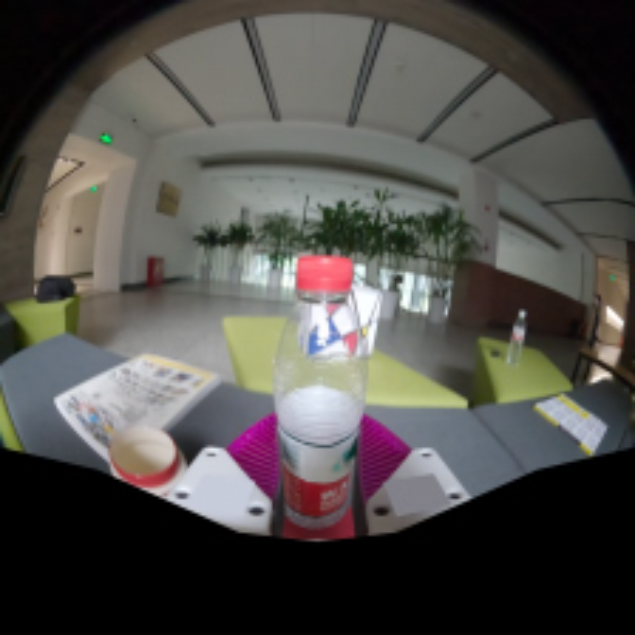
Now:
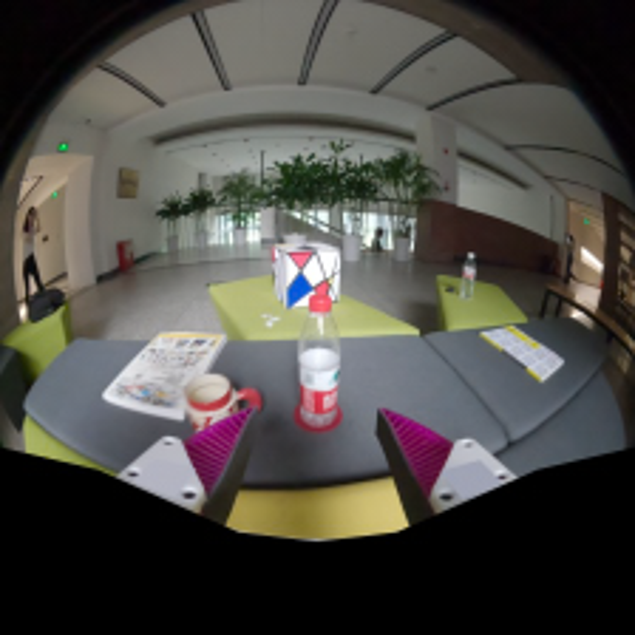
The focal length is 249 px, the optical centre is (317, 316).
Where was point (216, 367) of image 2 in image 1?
[192, 414]
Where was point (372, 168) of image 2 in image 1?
[415, 222]
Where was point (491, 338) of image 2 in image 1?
[546, 411]
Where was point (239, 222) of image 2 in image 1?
[275, 263]
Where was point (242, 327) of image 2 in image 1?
[245, 371]
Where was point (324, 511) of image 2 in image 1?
out of view
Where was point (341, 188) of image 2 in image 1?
[382, 240]
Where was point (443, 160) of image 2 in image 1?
[484, 217]
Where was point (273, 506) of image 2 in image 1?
out of view
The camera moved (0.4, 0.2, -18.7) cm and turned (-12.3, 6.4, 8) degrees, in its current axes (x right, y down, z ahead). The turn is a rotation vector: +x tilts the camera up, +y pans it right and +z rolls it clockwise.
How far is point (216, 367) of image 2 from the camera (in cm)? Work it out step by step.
Same point in image 1: (192, 414)
Lens distortion: too large to triangulate
Depth ≈ 56.6 cm
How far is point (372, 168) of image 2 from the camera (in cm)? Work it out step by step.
Same point in image 1: (415, 222)
Lens distortion: too large to triangulate
Depth ≈ 339.7 cm
